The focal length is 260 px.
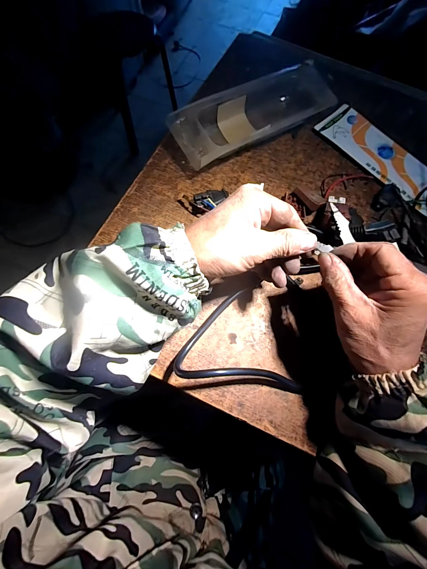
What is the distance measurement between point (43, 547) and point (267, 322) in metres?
0.30

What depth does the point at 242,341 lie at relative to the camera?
30.0cm

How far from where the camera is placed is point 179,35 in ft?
5.91

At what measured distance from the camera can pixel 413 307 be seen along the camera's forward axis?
19.1 centimetres

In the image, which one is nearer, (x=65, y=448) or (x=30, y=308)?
(x=30, y=308)

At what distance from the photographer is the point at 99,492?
0.41 meters

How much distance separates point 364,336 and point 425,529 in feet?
0.47

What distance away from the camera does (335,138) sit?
0.40m

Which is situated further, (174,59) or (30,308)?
(174,59)

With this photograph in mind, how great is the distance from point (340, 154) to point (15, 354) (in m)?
0.48

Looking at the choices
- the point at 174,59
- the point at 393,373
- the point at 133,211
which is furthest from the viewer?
the point at 174,59

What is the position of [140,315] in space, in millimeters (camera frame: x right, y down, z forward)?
(-62, 26, 221)

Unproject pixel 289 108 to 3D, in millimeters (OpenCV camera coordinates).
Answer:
(124, -287, 420)

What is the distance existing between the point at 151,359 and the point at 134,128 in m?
1.45

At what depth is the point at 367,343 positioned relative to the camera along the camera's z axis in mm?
209

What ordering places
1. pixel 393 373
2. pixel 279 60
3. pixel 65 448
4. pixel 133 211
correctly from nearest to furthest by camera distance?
pixel 393 373 → pixel 65 448 → pixel 133 211 → pixel 279 60

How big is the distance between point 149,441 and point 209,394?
319mm

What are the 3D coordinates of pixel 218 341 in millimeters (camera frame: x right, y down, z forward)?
(6, 65, 298)

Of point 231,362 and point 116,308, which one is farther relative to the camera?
point 231,362

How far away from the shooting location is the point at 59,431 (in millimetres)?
256

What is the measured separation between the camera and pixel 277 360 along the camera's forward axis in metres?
0.30

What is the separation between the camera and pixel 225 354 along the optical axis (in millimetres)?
294

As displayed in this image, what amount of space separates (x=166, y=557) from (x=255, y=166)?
45.7 centimetres
